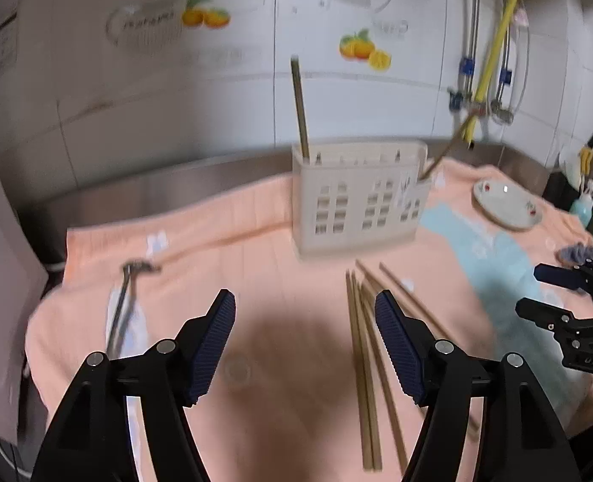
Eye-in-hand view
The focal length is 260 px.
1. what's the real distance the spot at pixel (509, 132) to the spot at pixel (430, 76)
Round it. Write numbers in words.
Fourteen inches
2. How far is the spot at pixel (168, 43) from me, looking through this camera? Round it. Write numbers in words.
Nine inches
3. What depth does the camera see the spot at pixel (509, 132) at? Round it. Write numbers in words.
Twenty inches
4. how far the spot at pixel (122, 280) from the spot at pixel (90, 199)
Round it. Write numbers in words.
Six inches
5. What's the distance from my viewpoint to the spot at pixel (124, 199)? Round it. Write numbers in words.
Twelve inches
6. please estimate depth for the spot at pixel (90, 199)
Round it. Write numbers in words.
Twelve inches
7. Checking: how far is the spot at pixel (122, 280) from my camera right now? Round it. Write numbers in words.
Eleven inches
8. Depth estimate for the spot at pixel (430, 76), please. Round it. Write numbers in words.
Fifteen inches
